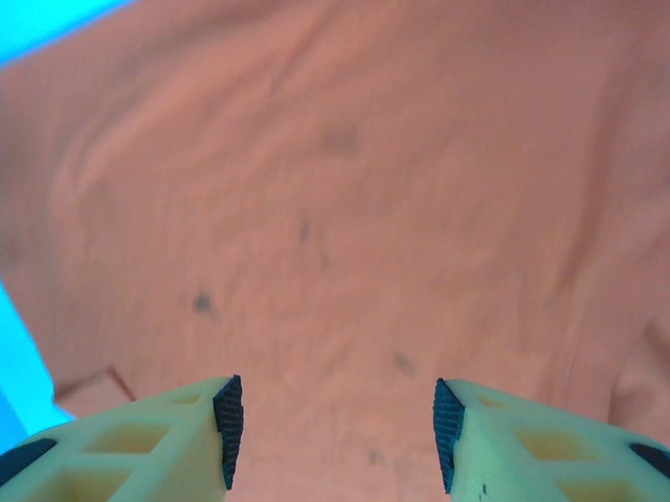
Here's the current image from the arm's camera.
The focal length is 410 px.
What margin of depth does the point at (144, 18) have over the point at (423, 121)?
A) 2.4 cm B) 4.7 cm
B

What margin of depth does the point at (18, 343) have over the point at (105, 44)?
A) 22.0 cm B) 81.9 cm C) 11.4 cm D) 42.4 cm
A

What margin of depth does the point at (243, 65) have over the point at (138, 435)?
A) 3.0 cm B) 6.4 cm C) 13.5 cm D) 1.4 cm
C

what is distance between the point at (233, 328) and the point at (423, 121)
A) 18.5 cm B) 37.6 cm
A

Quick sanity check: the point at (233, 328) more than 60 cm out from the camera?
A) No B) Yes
A

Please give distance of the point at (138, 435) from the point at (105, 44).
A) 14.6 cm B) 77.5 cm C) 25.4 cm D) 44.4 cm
C

